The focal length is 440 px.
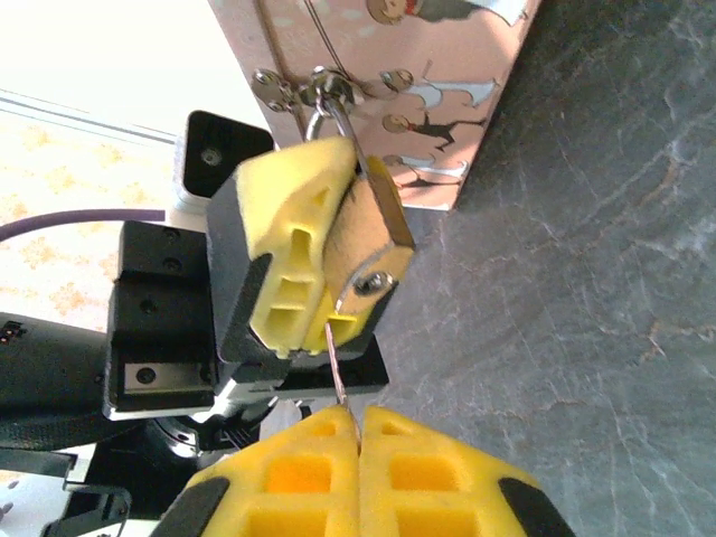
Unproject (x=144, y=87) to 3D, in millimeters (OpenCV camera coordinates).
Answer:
(-368, -299, 733)

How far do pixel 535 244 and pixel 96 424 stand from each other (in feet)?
0.664

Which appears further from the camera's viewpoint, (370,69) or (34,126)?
(34,126)

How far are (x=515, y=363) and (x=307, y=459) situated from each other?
136mm

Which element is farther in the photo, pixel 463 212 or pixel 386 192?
pixel 463 212

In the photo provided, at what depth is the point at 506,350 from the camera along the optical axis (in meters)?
0.192

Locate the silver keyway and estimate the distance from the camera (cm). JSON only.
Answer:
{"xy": [376, 281], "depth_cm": 11.5}

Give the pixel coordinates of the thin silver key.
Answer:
(333,365)

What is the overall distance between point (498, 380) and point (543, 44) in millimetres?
158

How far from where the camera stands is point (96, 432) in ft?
0.613

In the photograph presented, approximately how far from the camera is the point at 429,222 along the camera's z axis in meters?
0.281

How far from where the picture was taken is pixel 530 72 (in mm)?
211

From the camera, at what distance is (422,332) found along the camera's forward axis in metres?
0.264

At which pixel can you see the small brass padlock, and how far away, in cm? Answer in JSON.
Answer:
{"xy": [371, 224], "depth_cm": 10.9}

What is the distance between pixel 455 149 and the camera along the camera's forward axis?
0.183 meters

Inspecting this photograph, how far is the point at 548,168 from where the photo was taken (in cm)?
18.7

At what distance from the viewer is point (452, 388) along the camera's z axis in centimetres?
22.5

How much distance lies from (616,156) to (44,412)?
0.239 m

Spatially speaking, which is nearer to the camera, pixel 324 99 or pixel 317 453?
pixel 317 453

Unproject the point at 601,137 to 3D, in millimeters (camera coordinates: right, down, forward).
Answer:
(90, -48, 164)
